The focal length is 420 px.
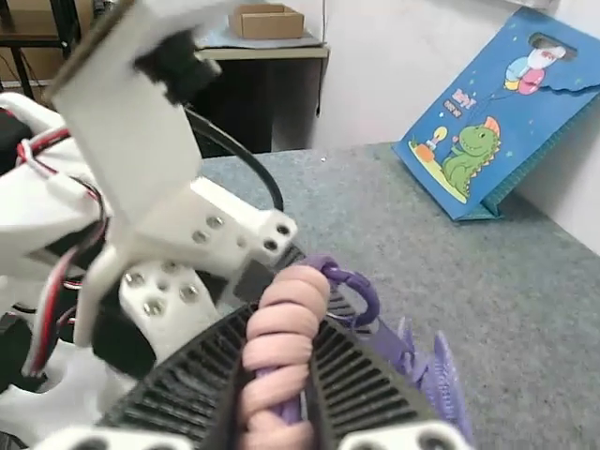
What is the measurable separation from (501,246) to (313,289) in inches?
18.85

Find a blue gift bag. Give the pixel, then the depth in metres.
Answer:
[488,121], 0.541 metres

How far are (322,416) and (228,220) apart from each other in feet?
0.27

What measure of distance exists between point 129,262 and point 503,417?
1.161 feet

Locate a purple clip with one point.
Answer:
[362,287]

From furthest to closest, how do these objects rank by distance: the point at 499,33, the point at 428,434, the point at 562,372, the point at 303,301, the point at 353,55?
1. the point at 353,55
2. the point at 499,33
3. the point at 562,372
4. the point at 303,301
5. the point at 428,434

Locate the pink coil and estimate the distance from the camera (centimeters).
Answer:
[281, 352], 9.9 centimeters

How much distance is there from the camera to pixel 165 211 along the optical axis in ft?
0.45

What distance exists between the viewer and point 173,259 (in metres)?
0.14

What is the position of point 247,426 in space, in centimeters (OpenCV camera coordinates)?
(-1.1, 4.7, 9.7)

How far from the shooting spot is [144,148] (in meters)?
0.12

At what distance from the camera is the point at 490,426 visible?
35.2cm

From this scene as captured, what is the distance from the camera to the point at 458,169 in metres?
0.56

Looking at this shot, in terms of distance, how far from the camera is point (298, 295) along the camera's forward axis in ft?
0.36

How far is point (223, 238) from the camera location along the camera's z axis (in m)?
0.15

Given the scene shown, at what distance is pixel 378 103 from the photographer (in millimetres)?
855

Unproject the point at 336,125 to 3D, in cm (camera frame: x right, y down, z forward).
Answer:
(10.0, -23.3, 104.2)

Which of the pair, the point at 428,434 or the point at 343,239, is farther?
the point at 343,239

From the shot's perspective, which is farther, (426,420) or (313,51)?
(313,51)

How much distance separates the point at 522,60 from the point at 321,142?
649mm
